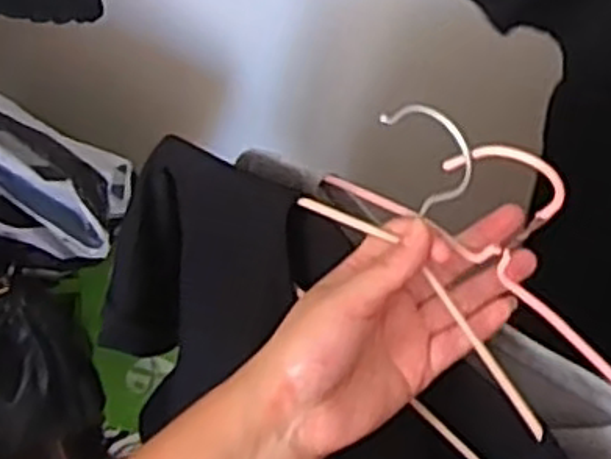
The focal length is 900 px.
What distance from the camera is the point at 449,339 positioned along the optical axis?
19.11 inches

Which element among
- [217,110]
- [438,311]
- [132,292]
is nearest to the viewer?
[438,311]

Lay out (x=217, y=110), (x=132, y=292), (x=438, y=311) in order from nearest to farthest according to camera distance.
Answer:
(x=438, y=311)
(x=132, y=292)
(x=217, y=110)

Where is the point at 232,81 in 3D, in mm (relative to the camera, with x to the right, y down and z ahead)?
(-90, -180, 1087)

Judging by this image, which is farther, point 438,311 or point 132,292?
point 132,292

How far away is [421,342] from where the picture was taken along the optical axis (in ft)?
1.590

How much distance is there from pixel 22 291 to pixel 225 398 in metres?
0.540

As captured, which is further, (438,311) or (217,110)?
(217,110)

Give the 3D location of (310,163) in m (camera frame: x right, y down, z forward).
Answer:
(0.005, -0.081, 1.091)

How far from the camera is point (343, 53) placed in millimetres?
988

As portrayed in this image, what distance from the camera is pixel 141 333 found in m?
0.752

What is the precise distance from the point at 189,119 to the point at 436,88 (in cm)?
33.4

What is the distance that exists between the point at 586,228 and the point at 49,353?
554mm

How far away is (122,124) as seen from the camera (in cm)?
113.5

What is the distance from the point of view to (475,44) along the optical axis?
885mm

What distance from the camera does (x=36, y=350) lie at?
0.942m

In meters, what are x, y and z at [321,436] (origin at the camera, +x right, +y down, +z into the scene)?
(0.007, 0.101, 0.450)

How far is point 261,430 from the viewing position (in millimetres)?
446

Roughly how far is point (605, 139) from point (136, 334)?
402 millimetres

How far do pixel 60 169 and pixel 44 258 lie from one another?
0.554 feet

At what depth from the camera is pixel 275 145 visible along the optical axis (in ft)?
3.642

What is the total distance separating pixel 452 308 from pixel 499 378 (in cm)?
4.2
